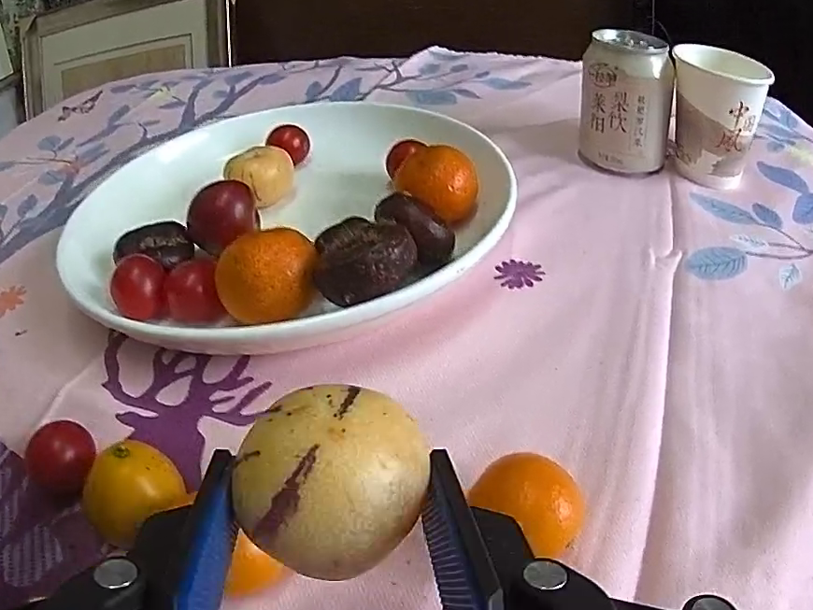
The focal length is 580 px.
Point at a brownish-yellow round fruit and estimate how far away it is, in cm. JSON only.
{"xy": [331, 470], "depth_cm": 9.9}
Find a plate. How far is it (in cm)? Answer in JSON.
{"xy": [341, 179], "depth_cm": 36.5}
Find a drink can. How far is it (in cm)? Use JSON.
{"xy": [627, 65], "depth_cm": 29.9}
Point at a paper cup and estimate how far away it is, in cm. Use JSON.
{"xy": [720, 87], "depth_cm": 27.0}
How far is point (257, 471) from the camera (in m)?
0.10
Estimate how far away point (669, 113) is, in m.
0.32
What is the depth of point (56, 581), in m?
0.18
